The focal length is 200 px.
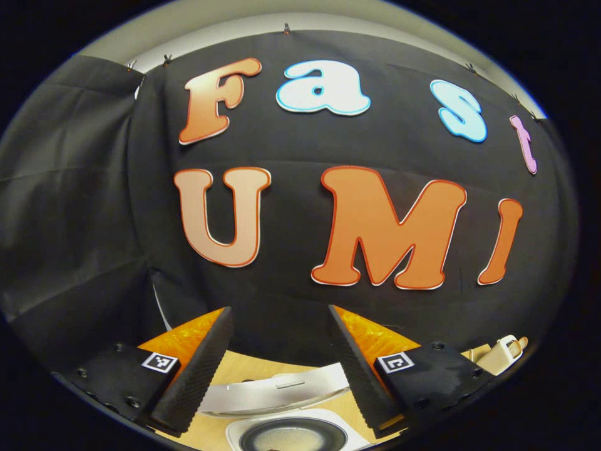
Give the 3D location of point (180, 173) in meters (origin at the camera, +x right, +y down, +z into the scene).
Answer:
(-0.323, -0.163, 0.457)

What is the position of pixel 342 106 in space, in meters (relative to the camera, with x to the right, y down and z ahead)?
(0.106, -0.308, 0.379)

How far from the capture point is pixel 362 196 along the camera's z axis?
0.406m

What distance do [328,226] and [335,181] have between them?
10.9cm

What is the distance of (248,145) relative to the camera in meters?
0.421

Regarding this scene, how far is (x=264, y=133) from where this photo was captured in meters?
0.412

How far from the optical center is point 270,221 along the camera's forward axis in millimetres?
448

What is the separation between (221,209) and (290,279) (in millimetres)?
257

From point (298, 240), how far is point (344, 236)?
102 millimetres

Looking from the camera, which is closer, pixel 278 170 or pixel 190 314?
pixel 278 170

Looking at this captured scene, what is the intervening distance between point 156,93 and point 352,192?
766 millimetres

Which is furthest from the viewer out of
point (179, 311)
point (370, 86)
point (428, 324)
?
point (179, 311)

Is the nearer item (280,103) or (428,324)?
(280,103)

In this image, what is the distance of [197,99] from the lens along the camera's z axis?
404mm

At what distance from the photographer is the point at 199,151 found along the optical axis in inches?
17.18

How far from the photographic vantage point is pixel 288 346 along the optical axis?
52.2cm

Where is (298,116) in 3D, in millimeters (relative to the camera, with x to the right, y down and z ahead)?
(2, -282, 396)

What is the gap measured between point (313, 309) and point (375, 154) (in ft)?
1.469

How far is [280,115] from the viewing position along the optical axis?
0.400 m

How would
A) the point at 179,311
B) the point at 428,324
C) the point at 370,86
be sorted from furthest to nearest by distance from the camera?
1. the point at 179,311
2. the point at 428,324
3. the point at 370,86

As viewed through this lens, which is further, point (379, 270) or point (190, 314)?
point (190, 314)

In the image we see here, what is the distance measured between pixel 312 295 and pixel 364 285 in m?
0.132

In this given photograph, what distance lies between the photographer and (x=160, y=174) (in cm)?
49.6
